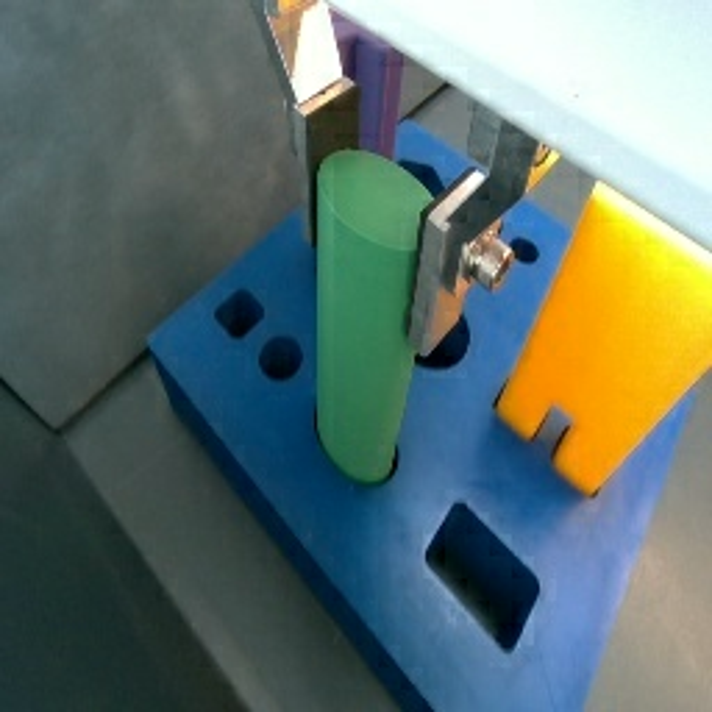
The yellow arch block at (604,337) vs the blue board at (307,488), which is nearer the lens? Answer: The yellow arch block.
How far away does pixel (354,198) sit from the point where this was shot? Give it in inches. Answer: About 5.2 inches.
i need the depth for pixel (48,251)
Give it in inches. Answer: About 9.8 inches.
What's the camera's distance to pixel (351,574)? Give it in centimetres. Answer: About 18.0 centimetres.
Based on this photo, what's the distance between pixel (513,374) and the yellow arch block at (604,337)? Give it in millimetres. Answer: About 48 millimetres.
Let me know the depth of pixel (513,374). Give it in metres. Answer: About 0.200 metres.
